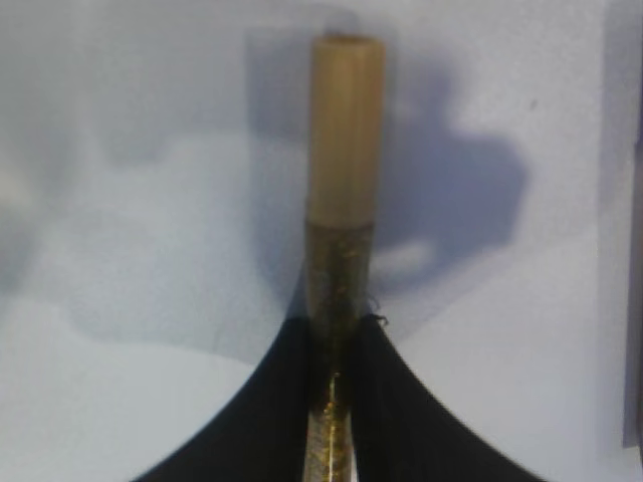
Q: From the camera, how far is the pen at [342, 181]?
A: about 9.5 cm
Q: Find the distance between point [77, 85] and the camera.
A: about 9.0 cm
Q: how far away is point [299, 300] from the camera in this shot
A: about 11.6 cm
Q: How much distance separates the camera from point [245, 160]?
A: about 9.9 cm
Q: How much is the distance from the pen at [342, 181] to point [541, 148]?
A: about 4.2 cm
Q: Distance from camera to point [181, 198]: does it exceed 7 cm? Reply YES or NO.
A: YES
